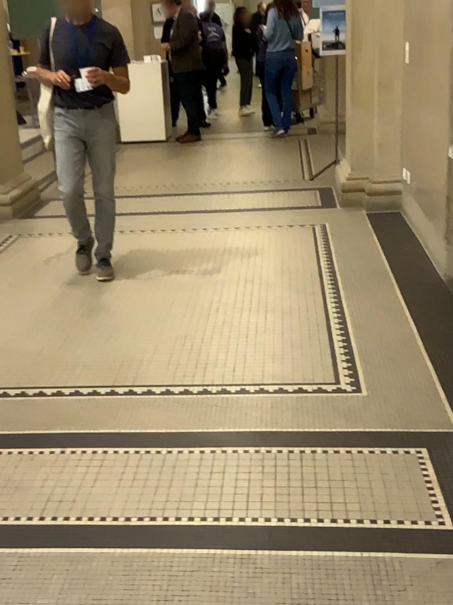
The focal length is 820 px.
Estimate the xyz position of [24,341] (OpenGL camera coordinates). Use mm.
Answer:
(-1007, -196, -4072)

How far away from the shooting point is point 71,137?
15.8 ft

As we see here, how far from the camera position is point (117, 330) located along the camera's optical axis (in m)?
4.15

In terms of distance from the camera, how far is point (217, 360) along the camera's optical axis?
3743 millimetres

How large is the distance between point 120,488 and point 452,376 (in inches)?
60.8

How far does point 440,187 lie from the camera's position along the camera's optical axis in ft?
15.6

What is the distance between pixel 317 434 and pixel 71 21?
290 cm

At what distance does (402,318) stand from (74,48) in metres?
2.38

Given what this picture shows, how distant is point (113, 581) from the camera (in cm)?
232

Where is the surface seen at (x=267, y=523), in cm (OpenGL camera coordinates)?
(13, -68, -256)

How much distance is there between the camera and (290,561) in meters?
2.38

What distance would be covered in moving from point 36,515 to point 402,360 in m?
1.79

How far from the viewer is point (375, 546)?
7.98 feet

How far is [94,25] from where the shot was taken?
470 centimetres

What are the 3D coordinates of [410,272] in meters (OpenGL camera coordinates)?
(1.07, 0.18, -4.83)

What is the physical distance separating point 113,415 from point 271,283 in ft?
5.52

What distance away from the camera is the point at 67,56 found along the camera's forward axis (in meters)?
4.66
